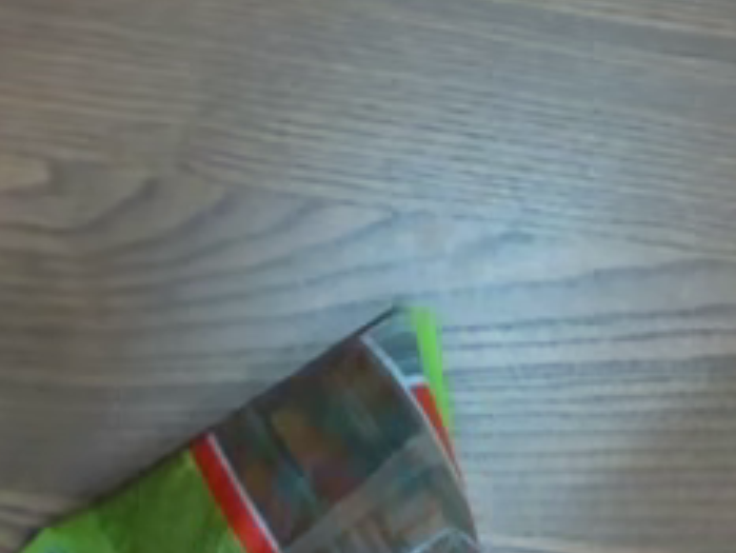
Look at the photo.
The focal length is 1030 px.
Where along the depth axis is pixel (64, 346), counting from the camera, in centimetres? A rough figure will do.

Somewhere near 39cm.

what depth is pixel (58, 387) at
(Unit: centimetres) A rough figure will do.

About 38cm from the camera.

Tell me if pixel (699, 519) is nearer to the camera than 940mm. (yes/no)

Yes.

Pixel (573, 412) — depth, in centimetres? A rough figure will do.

Approximately 40cm.

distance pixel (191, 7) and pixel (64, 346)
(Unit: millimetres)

It's about 138mm.

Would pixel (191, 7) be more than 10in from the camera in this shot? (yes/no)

Yes.

